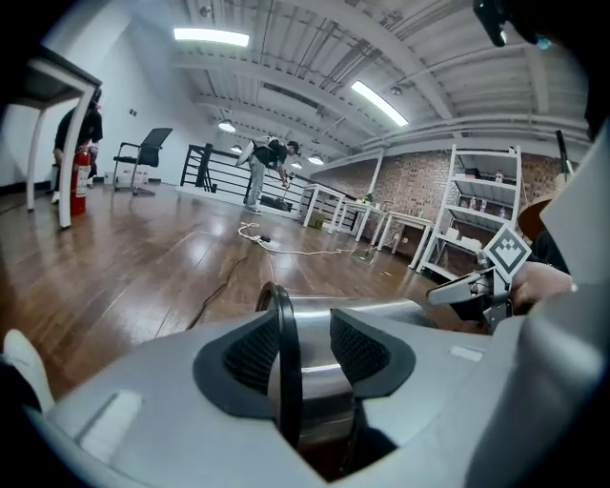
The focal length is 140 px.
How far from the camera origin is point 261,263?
0.72 m

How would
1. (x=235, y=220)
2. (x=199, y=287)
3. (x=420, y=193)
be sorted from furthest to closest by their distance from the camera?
1. (x=420, y=193)
2. (x=235, y=220)
3. (x=199, y=287)

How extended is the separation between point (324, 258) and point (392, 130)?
3968mm

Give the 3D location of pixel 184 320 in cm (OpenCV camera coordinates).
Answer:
(-30.4, 20.5, 27.3)

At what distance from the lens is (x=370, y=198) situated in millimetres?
2791

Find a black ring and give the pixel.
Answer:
(285, 352)

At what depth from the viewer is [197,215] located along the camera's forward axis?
1.16m

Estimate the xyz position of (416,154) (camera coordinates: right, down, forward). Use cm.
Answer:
(252.0, -192.8, 246.3)

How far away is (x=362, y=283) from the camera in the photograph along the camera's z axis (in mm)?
863

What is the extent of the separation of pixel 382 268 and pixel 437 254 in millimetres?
1516

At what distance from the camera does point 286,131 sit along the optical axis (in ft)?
15.36

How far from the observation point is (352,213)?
13.108 ft

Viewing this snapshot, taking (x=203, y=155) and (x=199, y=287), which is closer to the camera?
(x=199, y=287)

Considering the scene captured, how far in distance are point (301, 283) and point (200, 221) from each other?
1.00m

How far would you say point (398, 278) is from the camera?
1.17 meters

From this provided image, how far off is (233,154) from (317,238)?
252.3cm

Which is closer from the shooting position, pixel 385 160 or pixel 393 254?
pixel 393 254

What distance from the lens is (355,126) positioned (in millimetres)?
3276
